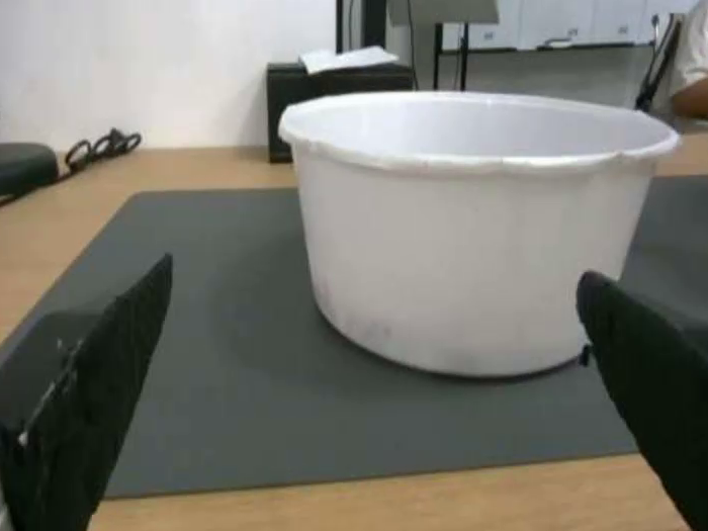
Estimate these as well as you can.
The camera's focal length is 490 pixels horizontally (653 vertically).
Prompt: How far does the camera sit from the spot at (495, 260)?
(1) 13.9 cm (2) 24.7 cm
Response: 2

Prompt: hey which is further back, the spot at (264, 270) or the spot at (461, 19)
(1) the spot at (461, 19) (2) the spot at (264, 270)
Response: 1

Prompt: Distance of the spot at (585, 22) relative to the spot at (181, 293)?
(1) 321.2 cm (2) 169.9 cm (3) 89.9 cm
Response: 1

